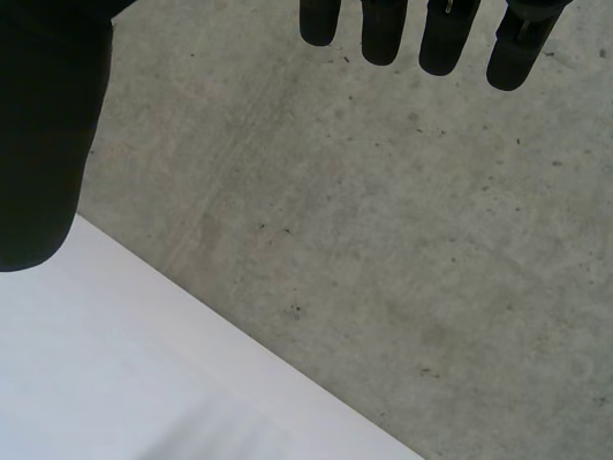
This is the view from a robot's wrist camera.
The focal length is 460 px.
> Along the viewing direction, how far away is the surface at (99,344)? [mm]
It's roughly 450mm from the lens.
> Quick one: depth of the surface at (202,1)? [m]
Around 0.690m.
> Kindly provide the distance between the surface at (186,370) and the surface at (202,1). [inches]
It comes to 21.4in.
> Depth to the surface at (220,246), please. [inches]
It's about 27.6in away.
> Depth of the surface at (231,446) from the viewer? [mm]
Approximately 424mm.
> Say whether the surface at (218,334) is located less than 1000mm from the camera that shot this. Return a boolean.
true
